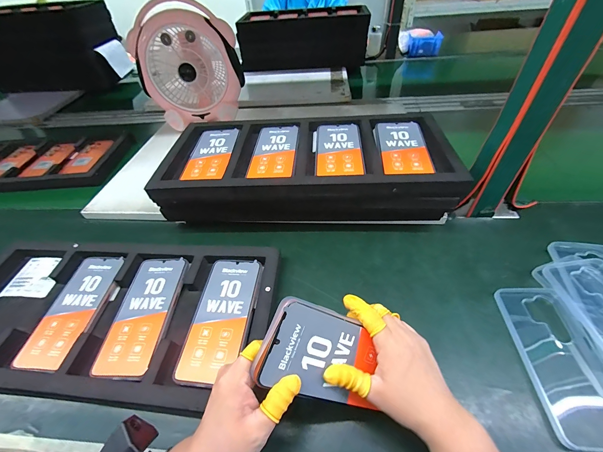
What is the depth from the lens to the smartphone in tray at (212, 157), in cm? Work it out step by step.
Opposite edges: (179, 179), (238, 129)
Real span across the line of sight ≈ 14.1 cm
Span in the image = √((238 − 179)² + (179 − 129)²) = 77 px
Focal length ≈ 270 px
Depth = focal length × real span / span in the image = 270 × 14.1 / 77 = 49.4 cm
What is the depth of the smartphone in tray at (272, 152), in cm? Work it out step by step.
Opposite edges: (272, 126), (272, 178)
Real span across the line of sight ≈ 9.3 cm
Span in the image = 178 − 126 = 52 px
Depth = focal length × real span / span in the image = 270 × 9.3 / 52 = 48.3 cm
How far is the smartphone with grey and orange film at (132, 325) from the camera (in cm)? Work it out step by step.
Opposite edges: (170, 259), (115, 378)
Real span across the line of sight ≈ 18.8 cm
Span in the image = √((170 − 115)² + (378 − 259)²) = 131 px
Depth = focal length × real span / span in the image = 270 × 18.8 / 131 = 38.7 cm
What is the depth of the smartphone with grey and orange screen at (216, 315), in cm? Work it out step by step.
Opposite edges: (243, 260), (198, 386)
Real span across the line of sight ≈ 18.4 cm
Span in the image = √((243 − 198)² + (386 − 260)²) = 134 px
Depth = focal length × real span / span in the image = 270 × 18.4 / 134 = 37.1 cm
